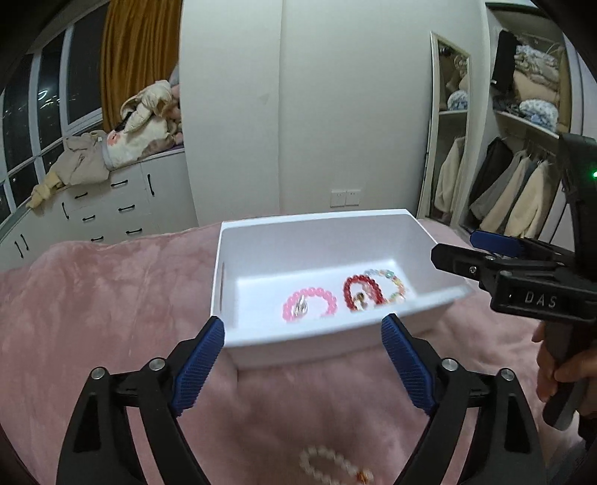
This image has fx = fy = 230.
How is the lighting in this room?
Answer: Fairly bright, even indoor light.
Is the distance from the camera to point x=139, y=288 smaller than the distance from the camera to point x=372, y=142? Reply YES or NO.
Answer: YES
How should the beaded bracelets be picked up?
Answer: Grip them gently and lift slowly so the beads don't get pulled or the string snapped.
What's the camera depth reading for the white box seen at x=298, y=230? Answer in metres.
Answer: 0.316m
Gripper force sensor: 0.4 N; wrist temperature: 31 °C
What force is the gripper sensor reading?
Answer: The gripper force sensor reads 0.4 N.
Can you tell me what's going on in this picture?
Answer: A gripper with blue pads is held over a bed with a fluffy pink cover, where beaded bracelets lie in and near a white container, while a hand holds another device marked DAS at the right.
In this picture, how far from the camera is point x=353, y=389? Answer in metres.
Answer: 0.222m
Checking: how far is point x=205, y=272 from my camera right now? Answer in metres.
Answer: 0.354m
